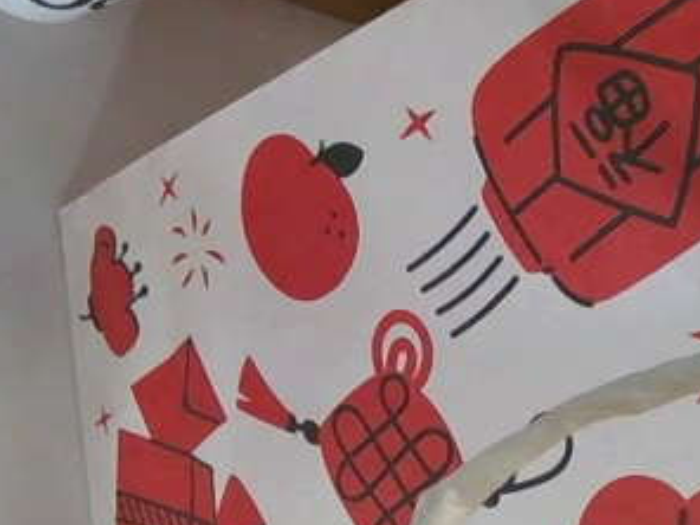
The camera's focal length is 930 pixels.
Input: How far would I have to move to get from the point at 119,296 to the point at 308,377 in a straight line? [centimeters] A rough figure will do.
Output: About 8 cm
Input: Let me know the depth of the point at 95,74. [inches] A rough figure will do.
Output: About 12 in
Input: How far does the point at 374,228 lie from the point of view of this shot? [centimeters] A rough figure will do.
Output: About 19 cm
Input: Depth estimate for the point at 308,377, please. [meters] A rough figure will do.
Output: About 0.20 m
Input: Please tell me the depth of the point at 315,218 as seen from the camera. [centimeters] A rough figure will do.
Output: About 20 cm
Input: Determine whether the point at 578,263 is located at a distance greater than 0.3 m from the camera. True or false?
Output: False
